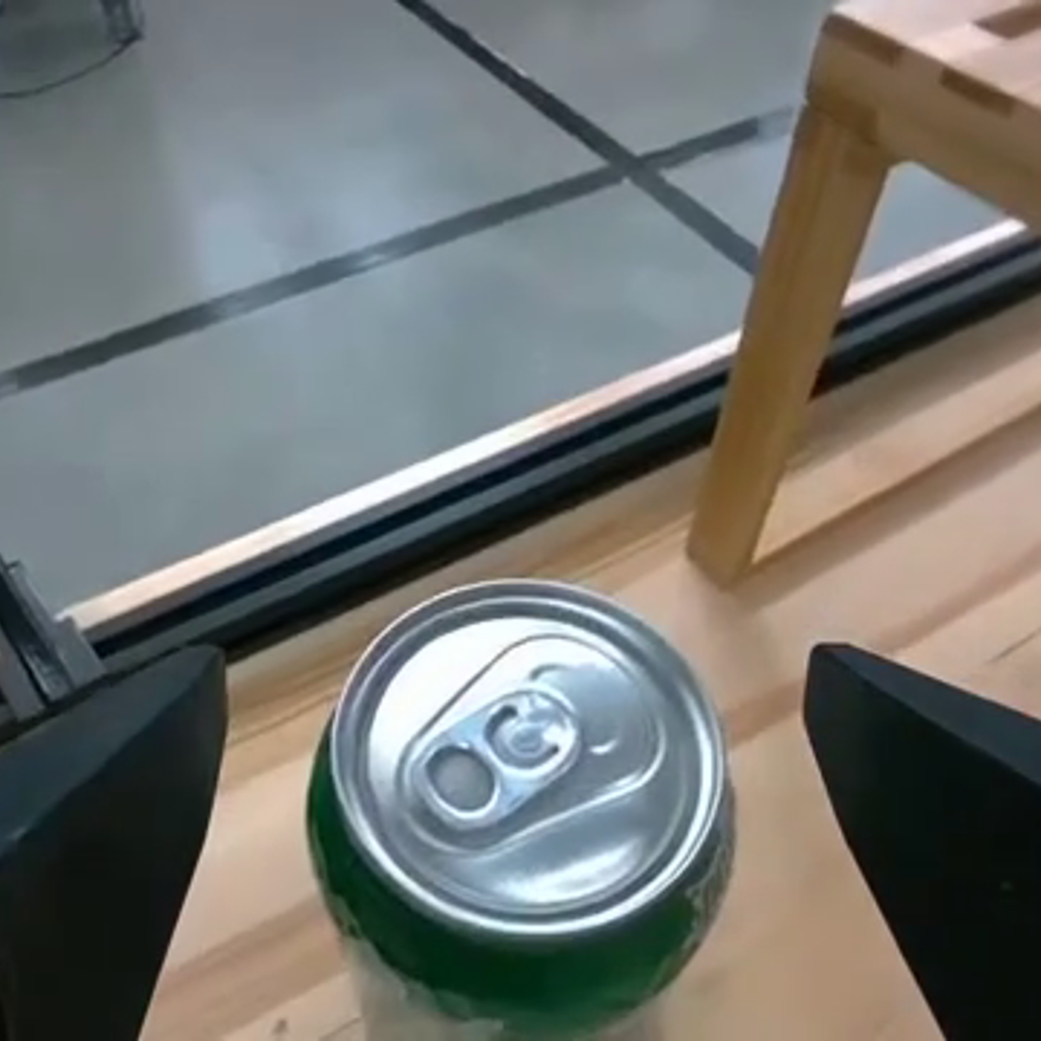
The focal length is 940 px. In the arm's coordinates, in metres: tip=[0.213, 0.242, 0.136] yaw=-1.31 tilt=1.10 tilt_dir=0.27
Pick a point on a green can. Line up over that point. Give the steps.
Green can: at (519, 767)
Going straight down, the gripper lands at: (521, 768)
Gap right in the image ≈ 0.000 m
Gap up in the image ≈ 0.000 m
Image right, in the arm's axes = (cos(yaw), sin(yaw)) = (cos(-1.31), sin(-1.31)) = (0.258, -0.966)
Image up, in the arm's axes = (-sin(yaw), cos(yaw)) = (0.966, 0.258)
Move = gap right * image right + gap up * image up = 0.000 * (0.258, -0.966) + 0.000 * (0.966, 0.258) = (0.000, 0.000) m
New position = tip + move = (0.213, 0.242) + (0.000, 0.000) = (0.213, 0.242) m
Length of the move = sqrt(0.000^2 + 0.000^2) = 0.000 m
Lined up before the move (within 0.02 m)? 0.000 < 0.02, so yes
